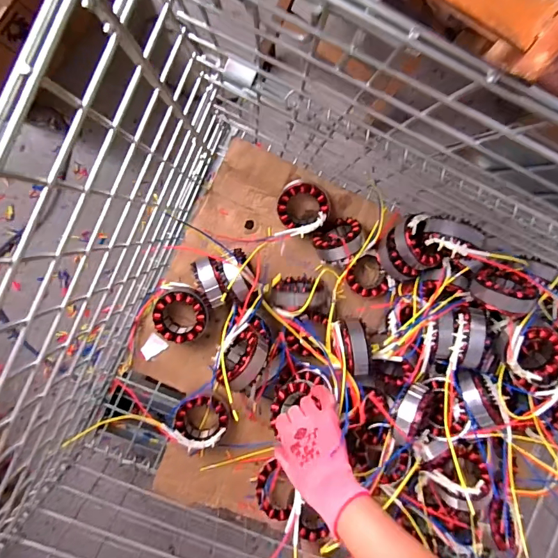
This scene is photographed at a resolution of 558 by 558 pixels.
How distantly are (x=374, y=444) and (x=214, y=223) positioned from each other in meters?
0.444

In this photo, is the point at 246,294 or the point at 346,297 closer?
the point at 246,294

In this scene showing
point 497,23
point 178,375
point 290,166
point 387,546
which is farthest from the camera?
point 178,375

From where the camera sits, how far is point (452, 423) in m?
0.644

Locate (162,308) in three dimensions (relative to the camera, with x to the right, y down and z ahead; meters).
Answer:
(-0.182, 0.039, 0.666)

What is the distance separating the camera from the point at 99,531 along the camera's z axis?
611mm

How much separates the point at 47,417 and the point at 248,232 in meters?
0.375

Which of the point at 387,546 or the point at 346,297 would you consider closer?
the point at 387,546

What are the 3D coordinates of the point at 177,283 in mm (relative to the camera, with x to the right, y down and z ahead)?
(-166, 0, 696)

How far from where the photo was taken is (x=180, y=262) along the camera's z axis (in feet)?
2.285

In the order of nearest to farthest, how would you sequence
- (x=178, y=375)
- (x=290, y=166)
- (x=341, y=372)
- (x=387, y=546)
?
(x=387, y=546), (x=341, y=372), (x=290, y=166), (x=178, y=375)

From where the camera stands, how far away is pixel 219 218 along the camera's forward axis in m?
0.686

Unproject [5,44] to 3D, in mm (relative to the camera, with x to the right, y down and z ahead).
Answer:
(-420, -367, 600)

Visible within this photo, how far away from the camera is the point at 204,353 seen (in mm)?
733

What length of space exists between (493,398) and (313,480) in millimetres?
340

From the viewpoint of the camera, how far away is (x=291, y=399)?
60.9 centimetres

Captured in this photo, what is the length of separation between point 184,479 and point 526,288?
62.4 cm

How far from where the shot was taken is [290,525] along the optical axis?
662mm

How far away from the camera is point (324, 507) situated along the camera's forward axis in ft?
1.603

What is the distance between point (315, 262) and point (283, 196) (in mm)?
131

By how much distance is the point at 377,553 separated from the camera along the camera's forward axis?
422mm

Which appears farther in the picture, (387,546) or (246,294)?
(246,294)

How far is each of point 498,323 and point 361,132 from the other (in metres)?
0.397
